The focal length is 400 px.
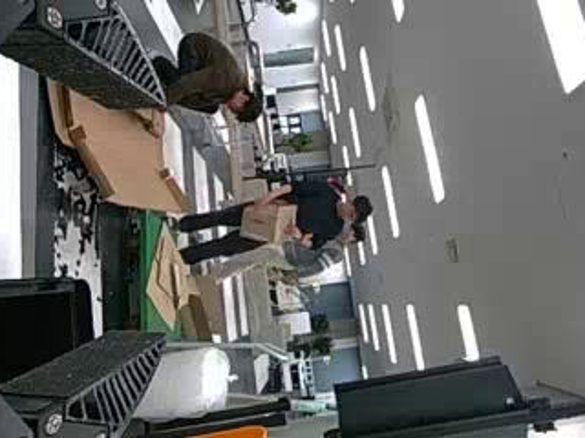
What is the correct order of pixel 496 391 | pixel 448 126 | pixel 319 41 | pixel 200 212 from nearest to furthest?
pixel 496 391, pixel 448 126, pixel 200 212, pixel 319 41

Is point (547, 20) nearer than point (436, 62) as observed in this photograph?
Yes

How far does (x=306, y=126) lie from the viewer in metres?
8.448

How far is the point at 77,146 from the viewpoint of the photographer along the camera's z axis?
2.067 metres

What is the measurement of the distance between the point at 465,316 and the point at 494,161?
176.9cm

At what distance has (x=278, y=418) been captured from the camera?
2.150m

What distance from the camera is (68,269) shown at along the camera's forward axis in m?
1.925

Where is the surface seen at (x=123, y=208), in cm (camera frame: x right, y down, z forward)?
(-108.4, -6.5, 260.0)

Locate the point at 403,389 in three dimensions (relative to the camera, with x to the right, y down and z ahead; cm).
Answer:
(44.2, 68.3, 156.4)

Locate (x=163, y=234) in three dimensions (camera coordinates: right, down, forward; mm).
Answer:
(-867, 104, 2723)

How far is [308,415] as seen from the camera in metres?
2.700

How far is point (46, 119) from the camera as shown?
1.914 m

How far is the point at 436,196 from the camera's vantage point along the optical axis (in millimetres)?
4378

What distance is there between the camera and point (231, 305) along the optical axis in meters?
5.569

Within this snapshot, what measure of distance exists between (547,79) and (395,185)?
12.503ft

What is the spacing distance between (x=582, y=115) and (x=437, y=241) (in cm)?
267.5

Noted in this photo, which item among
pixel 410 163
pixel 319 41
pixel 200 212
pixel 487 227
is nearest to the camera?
pixel 487 227

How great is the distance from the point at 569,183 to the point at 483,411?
4.937 feet

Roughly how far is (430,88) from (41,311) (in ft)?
14.689

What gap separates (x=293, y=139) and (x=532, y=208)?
6297 millimetres

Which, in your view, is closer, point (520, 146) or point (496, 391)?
point (496, 391)

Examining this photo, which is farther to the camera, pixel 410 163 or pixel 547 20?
pixel 410 163

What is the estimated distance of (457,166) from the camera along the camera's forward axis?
3.812m
